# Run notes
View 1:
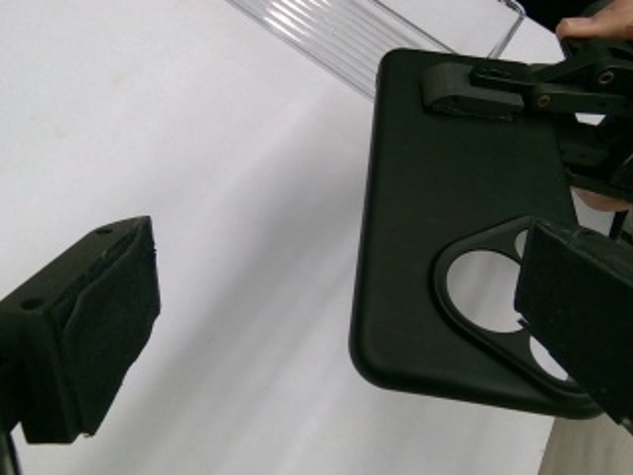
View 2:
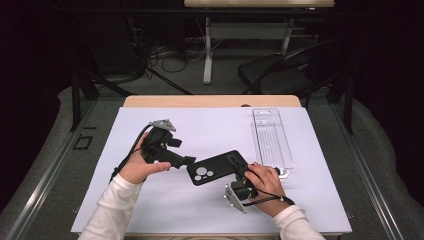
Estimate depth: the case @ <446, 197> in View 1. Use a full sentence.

The case @ <446, 197> in View 1 appears at a camera distance of 6.1 in.

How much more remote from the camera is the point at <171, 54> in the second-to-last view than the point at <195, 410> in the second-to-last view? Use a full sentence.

Along the optical axis, the point at <171, 54> in the second-to-last view is offset behind the point at <195, 410> in the second-to-last view by 3.8 in.

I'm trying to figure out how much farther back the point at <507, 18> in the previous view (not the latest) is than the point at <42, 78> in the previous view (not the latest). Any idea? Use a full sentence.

Taking the point at <42, 78> in the previous view (not the latest) as the reference, the point at <507, 18> in the previous view (not the latest) is farther away by 6.9 in.

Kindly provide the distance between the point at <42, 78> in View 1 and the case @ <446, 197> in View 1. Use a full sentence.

The vector from the point at <42, 78> in View 1 to the case @ <446, 197> in View 1 has a length of 10.9 in.

